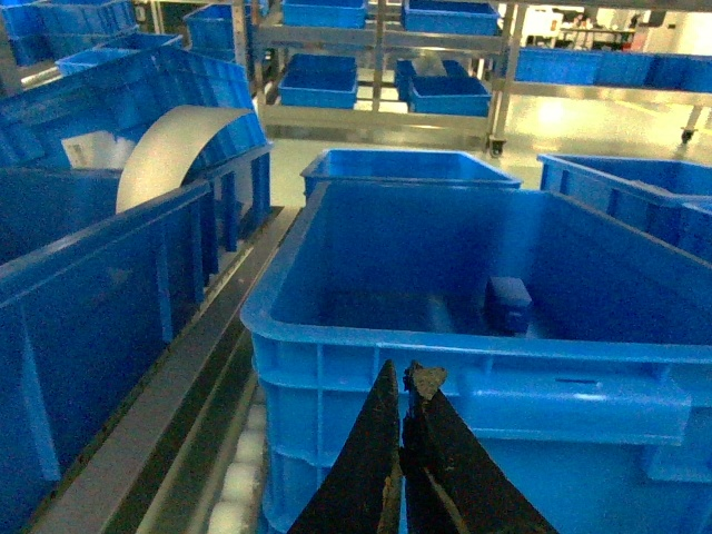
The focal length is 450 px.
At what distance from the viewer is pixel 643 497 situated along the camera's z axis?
0.24m

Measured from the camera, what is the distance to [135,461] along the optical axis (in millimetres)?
340

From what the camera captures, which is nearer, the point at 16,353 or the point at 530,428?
the point at 530,428

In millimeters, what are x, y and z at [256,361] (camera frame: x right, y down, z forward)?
(-52, 40, 212)

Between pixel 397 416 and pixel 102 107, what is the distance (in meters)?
0.65

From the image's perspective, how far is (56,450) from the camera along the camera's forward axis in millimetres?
300

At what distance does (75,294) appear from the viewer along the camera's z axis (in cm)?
31.7

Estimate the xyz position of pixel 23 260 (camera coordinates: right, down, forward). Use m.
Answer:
(-0.209, -0.010, 0.273)

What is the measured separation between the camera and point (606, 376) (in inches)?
8.24

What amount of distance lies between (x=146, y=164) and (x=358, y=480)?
0.55 meters

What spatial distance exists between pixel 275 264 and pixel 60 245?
0.15 metres

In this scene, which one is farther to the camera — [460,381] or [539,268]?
[539,268]

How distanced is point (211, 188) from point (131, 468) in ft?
1.24

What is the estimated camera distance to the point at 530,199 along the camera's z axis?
1.945 ft

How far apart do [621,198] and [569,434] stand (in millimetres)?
611

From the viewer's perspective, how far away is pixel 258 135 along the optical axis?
92.6 centimetres

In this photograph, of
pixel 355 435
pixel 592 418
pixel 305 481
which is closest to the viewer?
pixel 355 435

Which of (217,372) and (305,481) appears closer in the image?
(305,481)

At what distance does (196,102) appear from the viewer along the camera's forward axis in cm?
62.6

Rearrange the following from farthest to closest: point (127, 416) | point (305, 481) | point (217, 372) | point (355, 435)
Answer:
point (217, 372) > point (127, 416) > point (305, 481) > point (355, 435)

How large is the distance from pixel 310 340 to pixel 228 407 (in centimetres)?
28.8

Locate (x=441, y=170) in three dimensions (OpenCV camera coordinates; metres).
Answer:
(0.169, -0.243, 1.024)

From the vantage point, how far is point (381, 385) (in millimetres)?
92
